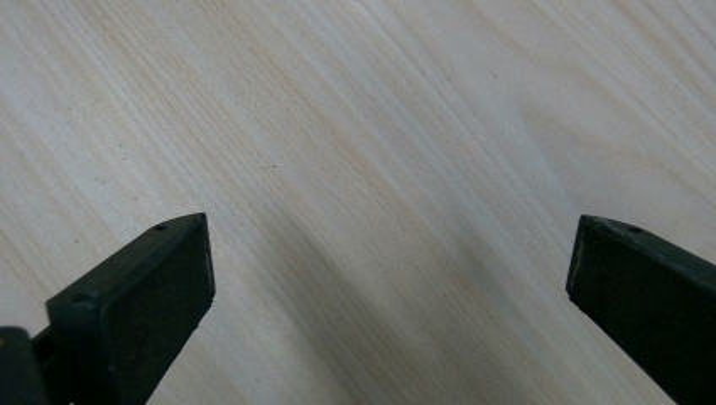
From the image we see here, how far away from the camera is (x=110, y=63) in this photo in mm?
125

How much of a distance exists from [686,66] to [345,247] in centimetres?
13.3

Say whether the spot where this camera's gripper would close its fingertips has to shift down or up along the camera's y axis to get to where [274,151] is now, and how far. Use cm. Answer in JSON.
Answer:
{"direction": "up", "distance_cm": 2.4}

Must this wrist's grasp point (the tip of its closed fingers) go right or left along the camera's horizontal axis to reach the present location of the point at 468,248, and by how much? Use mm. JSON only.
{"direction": "right", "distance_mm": 28}

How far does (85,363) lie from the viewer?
0.054 meters

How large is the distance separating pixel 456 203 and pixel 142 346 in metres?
0.095

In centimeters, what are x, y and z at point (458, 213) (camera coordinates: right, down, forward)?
(3.4, 0.4, 12.2)

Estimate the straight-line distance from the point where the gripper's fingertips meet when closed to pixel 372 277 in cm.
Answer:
2.0

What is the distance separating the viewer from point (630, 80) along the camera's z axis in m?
0.125

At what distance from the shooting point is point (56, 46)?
0.125m

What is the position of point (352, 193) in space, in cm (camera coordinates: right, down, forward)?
(-0.2, -0.3, 12.2)

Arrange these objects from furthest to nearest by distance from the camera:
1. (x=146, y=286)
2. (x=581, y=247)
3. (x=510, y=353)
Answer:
(x=510, y=353)
(x=581, y=247)
(x=146, y=286)

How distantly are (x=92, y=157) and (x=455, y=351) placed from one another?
0.449ft

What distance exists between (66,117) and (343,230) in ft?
0.333

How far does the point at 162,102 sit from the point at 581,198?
0.476ft

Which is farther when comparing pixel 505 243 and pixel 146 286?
pixel 505 243

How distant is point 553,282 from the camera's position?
12.1 centimetres

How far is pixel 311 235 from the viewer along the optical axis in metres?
0.121

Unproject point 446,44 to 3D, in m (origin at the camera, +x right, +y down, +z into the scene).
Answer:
(0.031, -0.054, 0.126)

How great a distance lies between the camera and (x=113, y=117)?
0.124m

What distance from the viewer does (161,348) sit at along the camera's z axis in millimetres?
68

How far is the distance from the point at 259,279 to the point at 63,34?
0.355 ft

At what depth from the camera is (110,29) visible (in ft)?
0.412

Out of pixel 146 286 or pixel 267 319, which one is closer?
pixel 146 286

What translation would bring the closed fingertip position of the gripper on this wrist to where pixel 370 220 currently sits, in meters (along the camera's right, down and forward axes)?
(-0.004, -0.001, 0.009)

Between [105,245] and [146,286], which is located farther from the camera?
[105,245]

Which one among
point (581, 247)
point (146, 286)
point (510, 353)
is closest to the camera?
point (146, 286)
